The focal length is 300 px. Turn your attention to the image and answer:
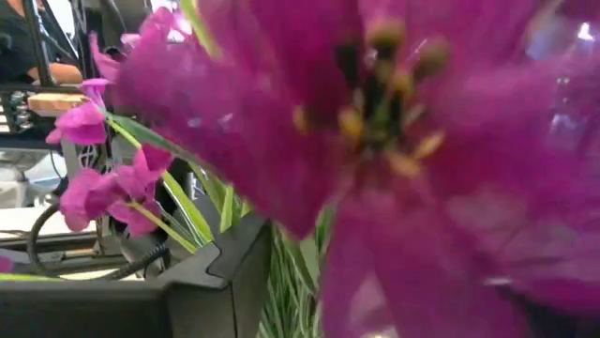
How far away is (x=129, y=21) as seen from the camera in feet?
0.770

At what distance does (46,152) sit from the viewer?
4.421 feet

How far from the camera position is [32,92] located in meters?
1.285

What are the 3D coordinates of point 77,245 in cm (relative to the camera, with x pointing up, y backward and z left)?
(-11.7, -44.6, 32.8)

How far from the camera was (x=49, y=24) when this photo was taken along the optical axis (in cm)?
129.6

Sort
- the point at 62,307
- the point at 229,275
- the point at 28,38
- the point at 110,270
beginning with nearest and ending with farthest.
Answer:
the point at 62,307 < the point at 229,275 < the point at 110,270 < the point at 28,38

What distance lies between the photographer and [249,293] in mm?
71

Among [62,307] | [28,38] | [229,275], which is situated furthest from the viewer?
[28,38]

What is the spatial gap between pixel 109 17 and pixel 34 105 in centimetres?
136.9

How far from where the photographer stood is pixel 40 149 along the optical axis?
1.341 metres

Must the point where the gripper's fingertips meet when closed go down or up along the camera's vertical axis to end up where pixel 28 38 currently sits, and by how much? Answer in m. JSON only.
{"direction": "up", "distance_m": 0.560}

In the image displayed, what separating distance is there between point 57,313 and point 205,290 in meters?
0.020

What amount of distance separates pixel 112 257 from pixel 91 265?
2.6 centimetres

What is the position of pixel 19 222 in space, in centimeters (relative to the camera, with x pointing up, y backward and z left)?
(-9.0, -48.1, 44.7)

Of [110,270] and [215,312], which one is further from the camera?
[110,270]

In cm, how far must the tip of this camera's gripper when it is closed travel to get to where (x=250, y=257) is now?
4.5

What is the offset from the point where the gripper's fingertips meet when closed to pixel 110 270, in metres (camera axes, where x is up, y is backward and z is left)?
(-0.125, -0.305, 0.270)

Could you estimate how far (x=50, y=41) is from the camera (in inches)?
50.90

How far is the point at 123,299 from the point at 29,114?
67.70 inches

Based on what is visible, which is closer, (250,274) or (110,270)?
(250,274)

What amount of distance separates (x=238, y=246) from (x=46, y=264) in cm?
48.1

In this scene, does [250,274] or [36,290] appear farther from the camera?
[250,274]

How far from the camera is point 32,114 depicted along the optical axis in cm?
129.8

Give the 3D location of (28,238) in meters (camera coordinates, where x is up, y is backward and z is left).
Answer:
(-0.103, -0.428, 0.385)

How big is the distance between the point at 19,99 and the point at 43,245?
123.2 centimetres

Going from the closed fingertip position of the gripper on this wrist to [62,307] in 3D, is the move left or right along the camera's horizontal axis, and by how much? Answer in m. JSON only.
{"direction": "left", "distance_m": 0.036}

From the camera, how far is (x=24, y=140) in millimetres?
1322
